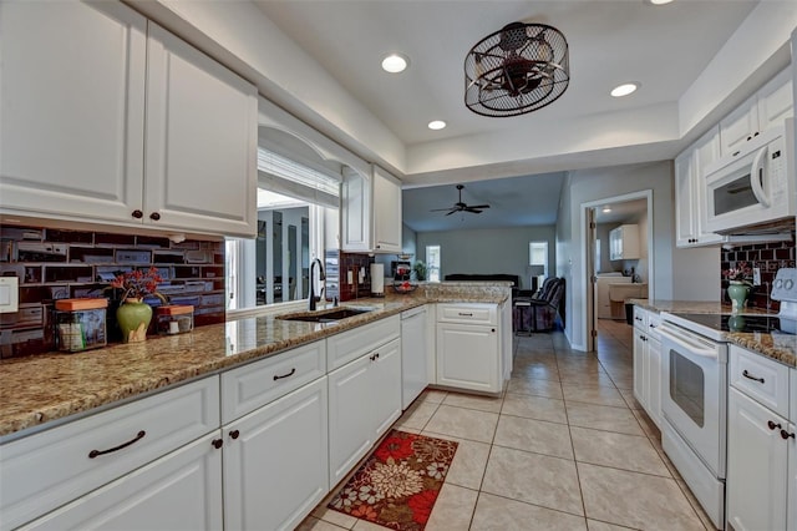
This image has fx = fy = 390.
[request] depth from camera for the glass jar at pixel (x=80, y=324)
Give it in meters.
[reply] 1.27 meters
[request] depth from camera for the red flower arrangement at pixel (x=138, y=283)
Give it in meters.
[reply] 1.47 meters
[request] depth from camera for the white upper cabinet at pixel (x=199, y=140)
Give it in meters.
[reply] 1.47 meters
[request] depth from camera for the spot at (x=544, y=51)
Give it in meters.
[reply] 1.71 meters
[request] depth from camera for the spot at (x=253, y=420)
Give it in meters.
[reply] 1.29 meters
